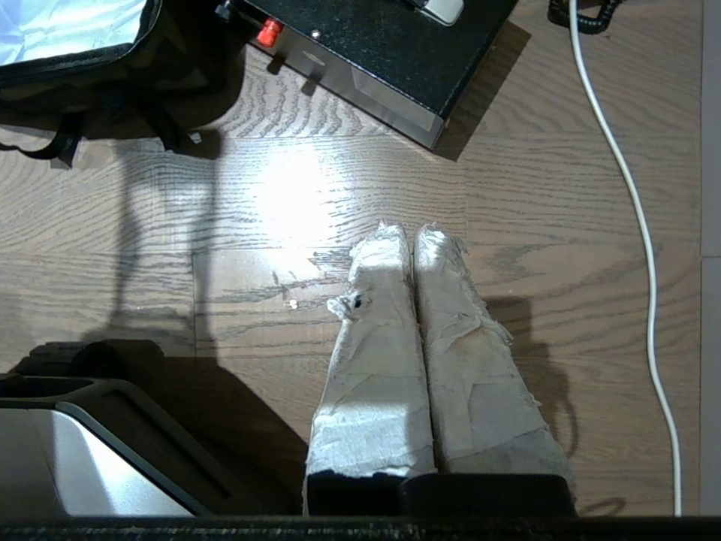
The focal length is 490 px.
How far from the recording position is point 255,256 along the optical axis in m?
0.580

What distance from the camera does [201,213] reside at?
22.82 inches

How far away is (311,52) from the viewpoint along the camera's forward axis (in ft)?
1.505

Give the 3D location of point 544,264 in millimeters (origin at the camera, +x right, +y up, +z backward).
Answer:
(218, 8, -571)

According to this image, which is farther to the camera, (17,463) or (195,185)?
(195,185)

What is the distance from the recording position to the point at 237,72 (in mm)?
572

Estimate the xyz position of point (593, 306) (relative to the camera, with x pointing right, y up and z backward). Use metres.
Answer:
(0.279, -0.043, -0.572)

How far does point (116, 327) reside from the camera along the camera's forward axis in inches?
23.24

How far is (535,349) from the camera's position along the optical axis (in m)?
0.576

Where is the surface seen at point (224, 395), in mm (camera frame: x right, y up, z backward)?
(-165, -152, -589)

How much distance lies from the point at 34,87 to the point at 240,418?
0.404 meters

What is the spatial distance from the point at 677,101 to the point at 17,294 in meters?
0.827

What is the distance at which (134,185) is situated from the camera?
0.581 m

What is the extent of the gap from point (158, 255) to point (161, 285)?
0.037m

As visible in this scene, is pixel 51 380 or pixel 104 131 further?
pixel 104 131

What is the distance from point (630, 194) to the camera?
1.854 feet

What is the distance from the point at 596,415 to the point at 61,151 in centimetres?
72.0

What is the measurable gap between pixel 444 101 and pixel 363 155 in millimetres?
167

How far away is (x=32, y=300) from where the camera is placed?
1.951 ft

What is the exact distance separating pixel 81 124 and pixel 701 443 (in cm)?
84.8

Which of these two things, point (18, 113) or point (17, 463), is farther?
point (18, 113)
